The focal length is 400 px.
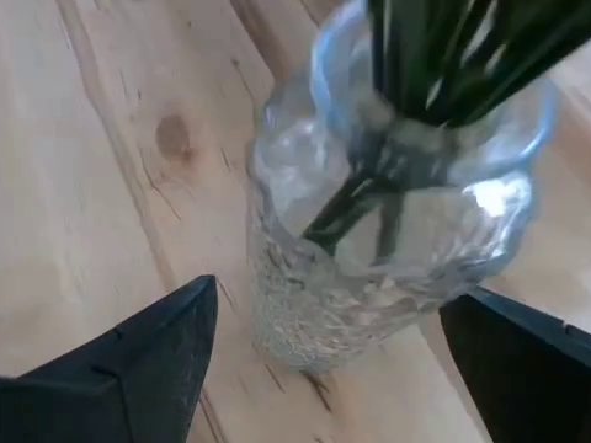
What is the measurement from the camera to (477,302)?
0.288ft

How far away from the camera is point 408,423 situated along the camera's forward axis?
15.8 cm

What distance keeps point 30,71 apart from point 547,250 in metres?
0.29

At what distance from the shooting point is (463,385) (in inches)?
6.58

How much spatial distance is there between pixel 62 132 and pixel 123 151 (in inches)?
1.34

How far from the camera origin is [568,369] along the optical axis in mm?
63

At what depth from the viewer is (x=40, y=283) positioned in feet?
0.55

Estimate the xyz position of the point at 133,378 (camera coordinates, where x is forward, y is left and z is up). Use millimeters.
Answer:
(61, 25, -24)

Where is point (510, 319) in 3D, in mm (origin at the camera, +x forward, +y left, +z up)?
(77, -42, -19)

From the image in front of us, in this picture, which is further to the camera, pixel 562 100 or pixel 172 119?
pixel 562 100

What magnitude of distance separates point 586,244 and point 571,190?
3.3cm

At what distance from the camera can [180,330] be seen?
0.08 m

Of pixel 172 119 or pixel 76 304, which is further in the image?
pixel 172 119

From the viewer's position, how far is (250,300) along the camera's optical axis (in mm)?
174

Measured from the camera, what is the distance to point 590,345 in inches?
2.65

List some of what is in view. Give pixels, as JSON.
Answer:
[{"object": "vase", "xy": [389, 266]}]

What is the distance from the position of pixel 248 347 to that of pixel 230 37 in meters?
0.18

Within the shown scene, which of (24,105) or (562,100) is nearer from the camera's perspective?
(24,105)
